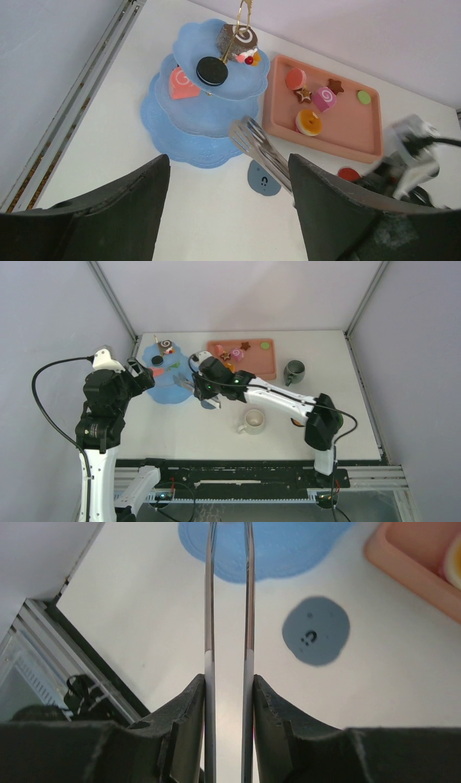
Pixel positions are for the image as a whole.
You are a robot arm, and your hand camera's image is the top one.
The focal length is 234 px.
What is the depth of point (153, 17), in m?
0.604
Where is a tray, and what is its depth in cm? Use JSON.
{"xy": [348, 135], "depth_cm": 63.0}
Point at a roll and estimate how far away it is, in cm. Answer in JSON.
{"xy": [325, 99], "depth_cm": 60.4}
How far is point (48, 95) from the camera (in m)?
0.464
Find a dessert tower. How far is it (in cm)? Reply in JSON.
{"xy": [179, 144], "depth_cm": 49.8}
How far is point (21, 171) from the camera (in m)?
0.449
